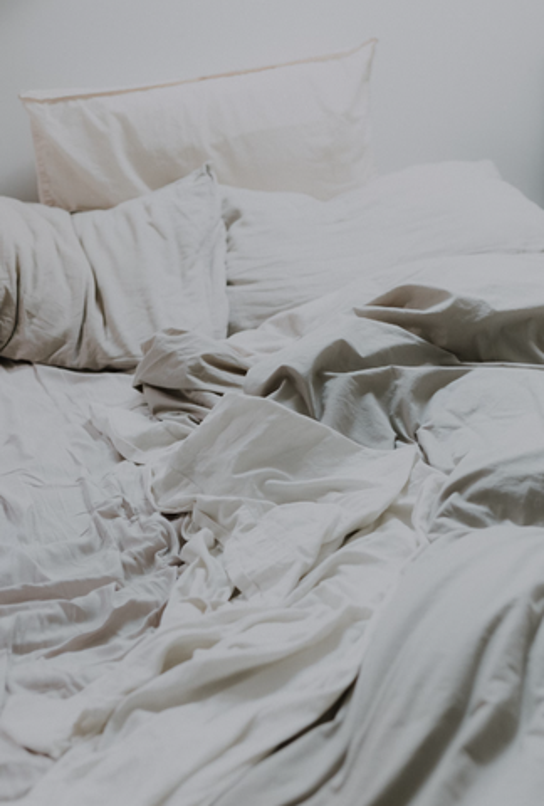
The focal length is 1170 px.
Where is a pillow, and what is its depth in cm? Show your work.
Location: (214, 128)
Opposite edges: (36, 151), (368, 115)
Apparent size = sqrt((368 - 36)**2 + (151 - 115)**2) = 334 px
Real size ~ 65.0 cm
Depth = focal length * real size / apparent size = 1170 * 65.0 / 334 = 227.7 cm
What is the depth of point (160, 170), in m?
2.253
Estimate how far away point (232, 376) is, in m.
1.787
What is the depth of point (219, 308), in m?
2.007
